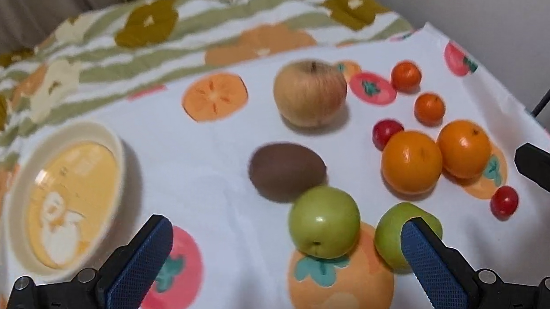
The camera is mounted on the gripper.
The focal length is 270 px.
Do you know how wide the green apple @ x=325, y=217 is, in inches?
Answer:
Somewhere near 2.0 inches.
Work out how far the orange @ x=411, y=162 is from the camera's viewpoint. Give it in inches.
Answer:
Its depth is about 8.1 inches.
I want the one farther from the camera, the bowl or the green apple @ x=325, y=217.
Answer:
the bowl
